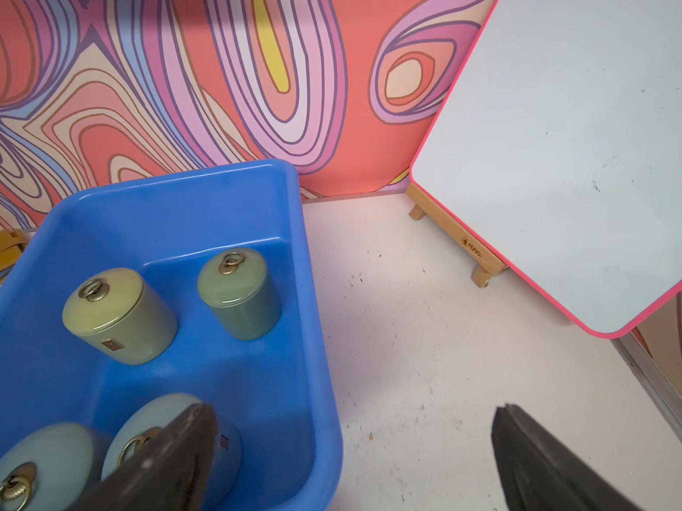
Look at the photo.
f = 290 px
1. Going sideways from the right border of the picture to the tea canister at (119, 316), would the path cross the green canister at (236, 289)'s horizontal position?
yes
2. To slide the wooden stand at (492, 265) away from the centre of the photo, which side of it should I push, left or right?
left
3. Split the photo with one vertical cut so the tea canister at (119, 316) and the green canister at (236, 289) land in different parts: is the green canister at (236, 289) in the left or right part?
right
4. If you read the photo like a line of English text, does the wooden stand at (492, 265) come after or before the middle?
after
